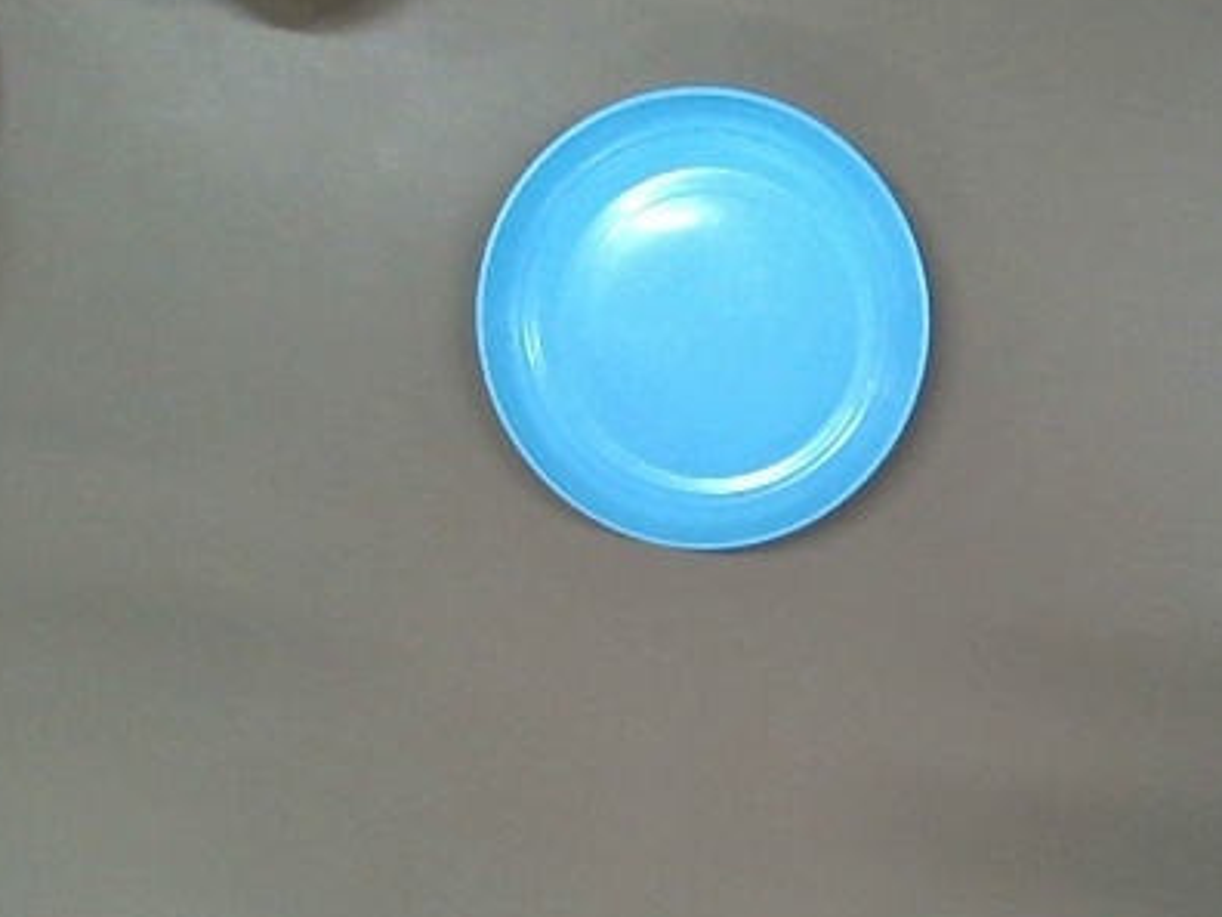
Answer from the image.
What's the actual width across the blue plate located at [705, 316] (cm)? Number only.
20.1
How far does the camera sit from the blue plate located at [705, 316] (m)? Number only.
0.538
